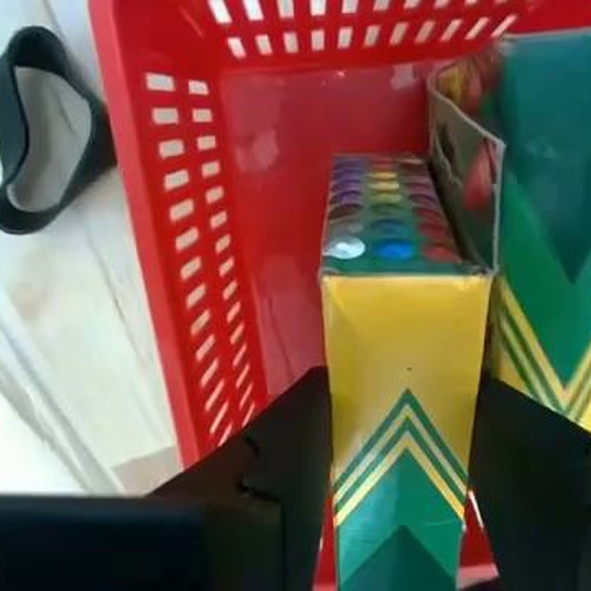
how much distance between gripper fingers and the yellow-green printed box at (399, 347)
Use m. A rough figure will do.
The gap is 0.03 m.

